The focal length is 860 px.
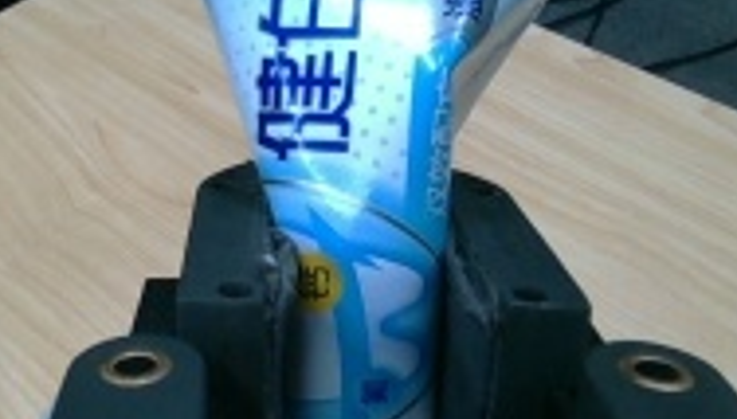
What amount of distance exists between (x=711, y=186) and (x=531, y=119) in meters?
0.09

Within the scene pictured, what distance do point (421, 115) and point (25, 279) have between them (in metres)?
0.36

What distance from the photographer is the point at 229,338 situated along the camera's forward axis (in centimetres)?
7.5

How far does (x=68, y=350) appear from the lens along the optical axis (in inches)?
14.54

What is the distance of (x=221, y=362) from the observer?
0.08 metres

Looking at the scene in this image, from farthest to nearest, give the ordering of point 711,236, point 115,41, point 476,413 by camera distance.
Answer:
point 115,41
point 711,236
point 476,413

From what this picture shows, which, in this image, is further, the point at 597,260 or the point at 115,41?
the point at 115,41

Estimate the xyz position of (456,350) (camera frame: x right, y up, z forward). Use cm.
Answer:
(0.8, -1.4, 8.6)

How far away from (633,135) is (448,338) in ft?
1.29

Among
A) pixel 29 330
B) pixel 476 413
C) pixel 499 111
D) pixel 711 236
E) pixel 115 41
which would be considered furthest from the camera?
pixel 115 41

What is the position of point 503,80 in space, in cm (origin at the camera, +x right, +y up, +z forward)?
(7.4, 7.3, 48.8)

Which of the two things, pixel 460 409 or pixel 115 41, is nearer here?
pixel 460 409

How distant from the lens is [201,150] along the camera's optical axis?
453 mm

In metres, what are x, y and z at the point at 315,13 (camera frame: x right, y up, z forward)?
(-0.005, 0.019, 0.084)

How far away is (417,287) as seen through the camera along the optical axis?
88 mm

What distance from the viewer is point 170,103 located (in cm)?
48.1

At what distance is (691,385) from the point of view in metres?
0.07

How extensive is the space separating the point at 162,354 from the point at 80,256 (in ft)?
1.17

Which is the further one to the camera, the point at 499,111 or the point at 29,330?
the point at 499,111

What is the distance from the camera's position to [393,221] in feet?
0.28

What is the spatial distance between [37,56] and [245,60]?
1.574 feet

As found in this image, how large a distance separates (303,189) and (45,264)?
1.155 ft

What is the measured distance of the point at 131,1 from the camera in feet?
1.82
